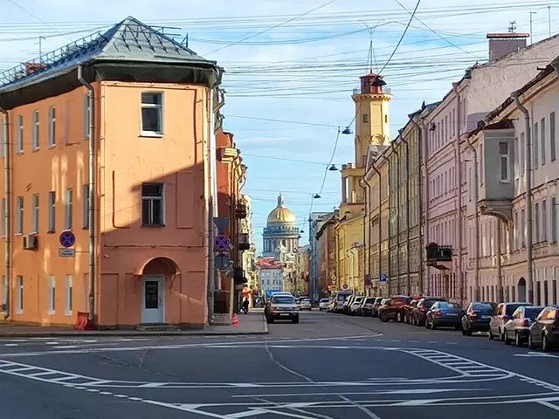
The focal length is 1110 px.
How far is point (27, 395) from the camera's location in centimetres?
1778

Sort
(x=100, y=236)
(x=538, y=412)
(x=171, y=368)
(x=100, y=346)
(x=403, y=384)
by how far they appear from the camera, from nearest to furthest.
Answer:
(x=538, y=412) < (x=403, y=384) < (x=171, y=368) < (x=100, y=346) < (x=100, y=236)

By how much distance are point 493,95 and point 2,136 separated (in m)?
26.6

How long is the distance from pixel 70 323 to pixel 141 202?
5935 millimetres

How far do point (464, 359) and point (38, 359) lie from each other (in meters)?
10.3

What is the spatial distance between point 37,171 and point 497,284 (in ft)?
76.1

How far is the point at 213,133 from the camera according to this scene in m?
49.9

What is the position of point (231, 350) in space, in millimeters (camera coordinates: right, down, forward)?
(-1335, 3884, 30688)

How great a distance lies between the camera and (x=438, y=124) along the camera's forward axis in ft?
235

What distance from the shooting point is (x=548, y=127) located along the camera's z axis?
46125 millimetres

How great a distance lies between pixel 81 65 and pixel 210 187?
852 cm

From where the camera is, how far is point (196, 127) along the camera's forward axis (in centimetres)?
4384

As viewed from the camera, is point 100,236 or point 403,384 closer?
point 403,384

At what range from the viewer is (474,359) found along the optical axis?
26.7m

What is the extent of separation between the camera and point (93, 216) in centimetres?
4278

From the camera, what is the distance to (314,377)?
2131 cm

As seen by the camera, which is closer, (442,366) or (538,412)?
(538,412)

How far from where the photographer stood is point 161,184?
43.4m

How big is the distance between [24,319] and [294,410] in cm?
3494

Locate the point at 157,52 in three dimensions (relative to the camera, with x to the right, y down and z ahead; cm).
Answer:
(-483, -622, 4419)

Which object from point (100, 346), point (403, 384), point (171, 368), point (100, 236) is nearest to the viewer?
point (403, 384)

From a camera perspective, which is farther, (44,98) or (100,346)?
(44,98)

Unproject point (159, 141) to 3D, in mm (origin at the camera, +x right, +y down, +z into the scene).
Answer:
(-4678, -2637, 43406)
